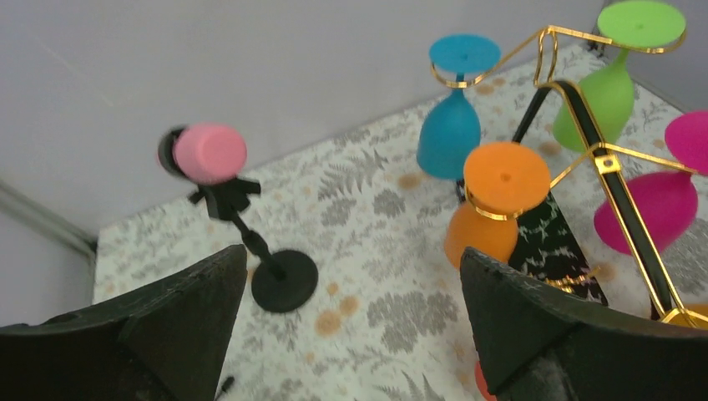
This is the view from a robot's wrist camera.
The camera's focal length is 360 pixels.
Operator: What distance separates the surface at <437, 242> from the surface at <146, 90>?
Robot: 0.513 m
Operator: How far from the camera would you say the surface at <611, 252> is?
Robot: 0.522 m
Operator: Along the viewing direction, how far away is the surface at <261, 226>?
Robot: 0.656 m
